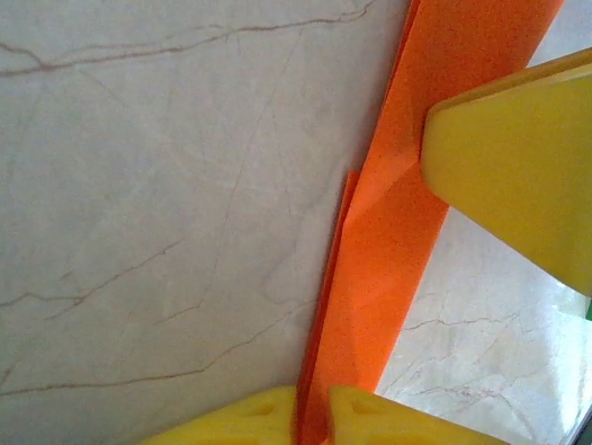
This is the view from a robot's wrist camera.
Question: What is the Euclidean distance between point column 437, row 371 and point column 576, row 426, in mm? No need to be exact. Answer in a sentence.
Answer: The vector from point column 437, row 371 to point column 576, row 426 has a length of 310 millimetres.

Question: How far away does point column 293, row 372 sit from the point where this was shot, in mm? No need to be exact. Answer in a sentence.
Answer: In camera coordinates, point column 293, row 372 has a depth of 93 millimetres.

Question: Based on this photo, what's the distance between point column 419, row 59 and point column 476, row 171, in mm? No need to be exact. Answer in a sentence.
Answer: The vector from point column 419, row 59 to point column 476, row 171 has a length of 31 millimetres.

